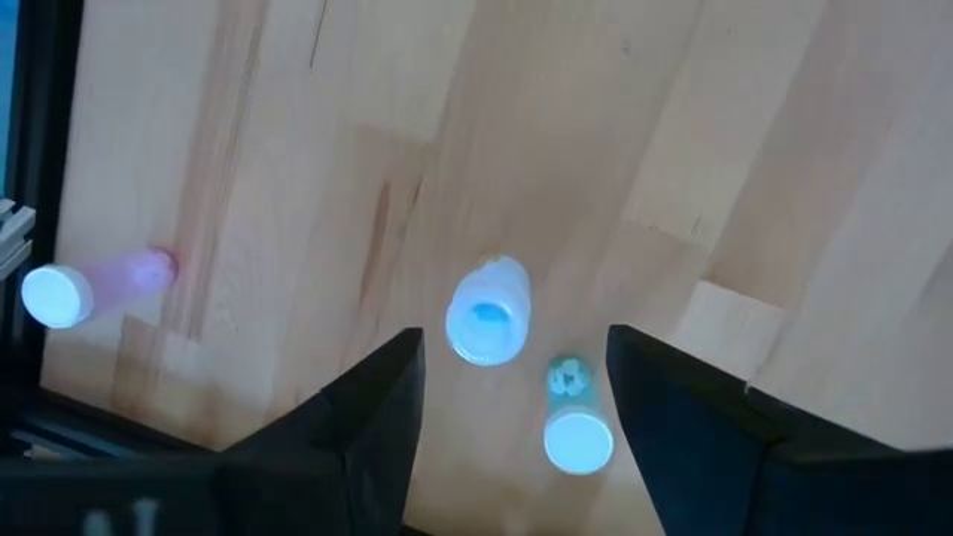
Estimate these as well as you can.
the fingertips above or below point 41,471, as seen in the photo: above
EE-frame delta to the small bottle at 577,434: 2.8 cm to the right, then 7.1 cm down, then 5.4 cm forward
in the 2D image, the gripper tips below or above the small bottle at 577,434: above
